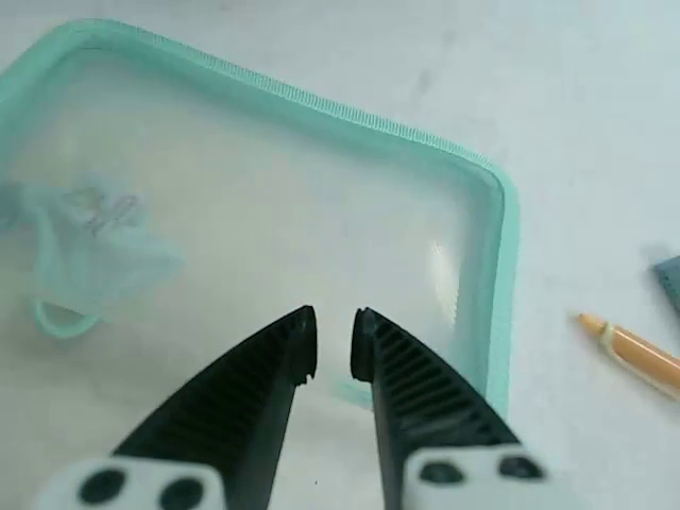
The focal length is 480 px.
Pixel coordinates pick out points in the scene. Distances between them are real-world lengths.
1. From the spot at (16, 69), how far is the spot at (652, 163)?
about 12.2 in
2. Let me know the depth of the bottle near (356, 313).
no bottle in view
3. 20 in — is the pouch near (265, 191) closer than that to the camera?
yep
